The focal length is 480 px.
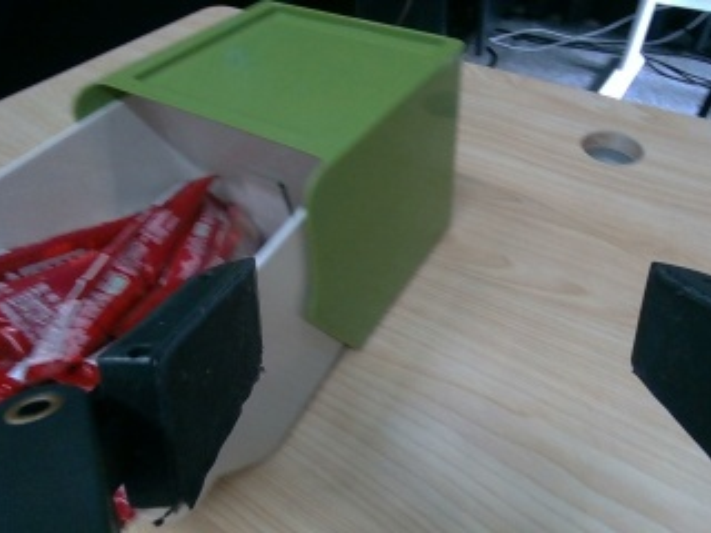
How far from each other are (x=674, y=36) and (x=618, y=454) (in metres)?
2.09

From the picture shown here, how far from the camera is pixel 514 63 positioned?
176.6cm

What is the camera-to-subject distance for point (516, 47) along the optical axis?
184.8cm

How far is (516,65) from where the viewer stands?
175.6 centimetres

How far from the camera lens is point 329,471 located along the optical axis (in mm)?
230

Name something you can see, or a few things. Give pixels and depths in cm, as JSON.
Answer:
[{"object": "red packets", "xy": [52, 300], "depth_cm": 20.2}, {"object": "green lid", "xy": [312, 109], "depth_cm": 21.4}, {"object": "white box wall", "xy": [292, 294], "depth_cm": 19.8}]

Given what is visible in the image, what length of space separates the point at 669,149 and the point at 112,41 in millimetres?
1107

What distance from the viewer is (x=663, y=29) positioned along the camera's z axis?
1.75m

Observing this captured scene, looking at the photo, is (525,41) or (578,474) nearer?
(578,474)

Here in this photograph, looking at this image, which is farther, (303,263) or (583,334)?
(583,334)

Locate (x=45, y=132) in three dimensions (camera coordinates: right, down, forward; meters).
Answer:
(-0.284, -0.124, 0.470)

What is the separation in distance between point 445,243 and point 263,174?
5.24 inches

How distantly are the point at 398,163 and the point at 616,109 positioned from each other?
1.009ft

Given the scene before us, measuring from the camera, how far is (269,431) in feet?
0.75

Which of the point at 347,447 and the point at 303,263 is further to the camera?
the point at 347,447

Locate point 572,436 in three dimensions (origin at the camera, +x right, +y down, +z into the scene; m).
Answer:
(0.107, 0.084, 0.228)

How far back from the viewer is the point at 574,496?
0.21 m

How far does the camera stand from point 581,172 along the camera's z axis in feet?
1.20
